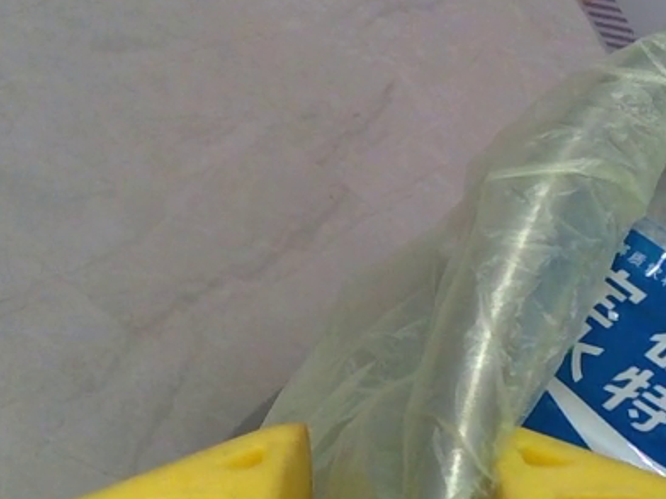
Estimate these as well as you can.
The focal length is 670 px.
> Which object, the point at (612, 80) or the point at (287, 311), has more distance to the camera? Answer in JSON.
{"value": "point at (287, 311)"}
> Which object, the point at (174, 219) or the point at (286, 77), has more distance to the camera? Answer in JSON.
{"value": "point at (286, 77)"}
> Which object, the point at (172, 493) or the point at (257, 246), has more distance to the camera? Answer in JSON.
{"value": "point at (257, 246)"}
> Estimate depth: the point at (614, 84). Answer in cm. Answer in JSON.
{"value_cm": 11.0}
